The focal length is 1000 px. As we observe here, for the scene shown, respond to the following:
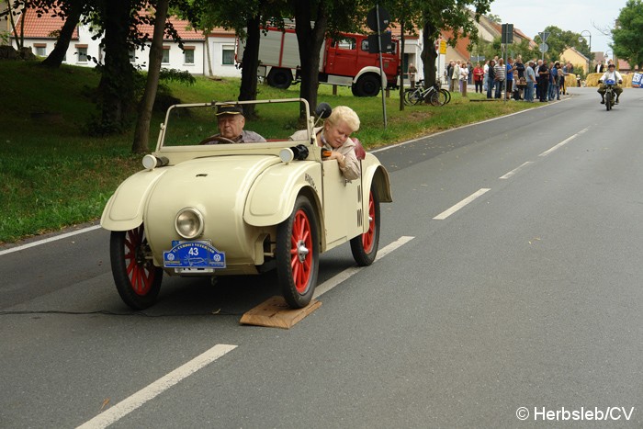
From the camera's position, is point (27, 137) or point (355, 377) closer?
point (355, 377)

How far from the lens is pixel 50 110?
27.4 meters

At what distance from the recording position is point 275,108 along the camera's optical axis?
30.6 ft

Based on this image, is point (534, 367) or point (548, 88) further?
point (548, 88)

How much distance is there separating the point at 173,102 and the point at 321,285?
911 inches

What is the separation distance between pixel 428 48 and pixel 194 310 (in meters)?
37.2

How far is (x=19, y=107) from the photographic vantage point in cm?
2697

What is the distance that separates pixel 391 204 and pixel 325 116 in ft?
18.3

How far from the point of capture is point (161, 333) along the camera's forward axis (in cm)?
665

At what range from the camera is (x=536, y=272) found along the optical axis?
867 centimetres

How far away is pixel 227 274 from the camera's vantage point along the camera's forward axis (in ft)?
23.1

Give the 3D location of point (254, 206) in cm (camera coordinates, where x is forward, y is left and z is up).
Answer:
(680, 45, 6)

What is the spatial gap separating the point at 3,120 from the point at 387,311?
773 inches

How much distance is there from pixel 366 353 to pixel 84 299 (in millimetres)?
2844

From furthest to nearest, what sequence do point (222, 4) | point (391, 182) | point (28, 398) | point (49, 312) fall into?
point (222, 4) → point (391, 182) → point (49, 312) → point (28, 398)

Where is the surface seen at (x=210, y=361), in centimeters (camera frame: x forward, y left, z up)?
(593, 66, -87)

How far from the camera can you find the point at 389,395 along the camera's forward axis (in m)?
5.25

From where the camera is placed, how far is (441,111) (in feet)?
118

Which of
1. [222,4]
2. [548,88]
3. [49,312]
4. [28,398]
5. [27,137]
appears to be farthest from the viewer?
[548,88]

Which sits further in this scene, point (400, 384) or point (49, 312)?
point (49, 312)

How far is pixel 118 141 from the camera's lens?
73.1 feet

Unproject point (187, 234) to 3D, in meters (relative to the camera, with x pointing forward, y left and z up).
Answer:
(6.80, 0.91, -0.14)

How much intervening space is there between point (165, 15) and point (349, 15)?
13.0 m
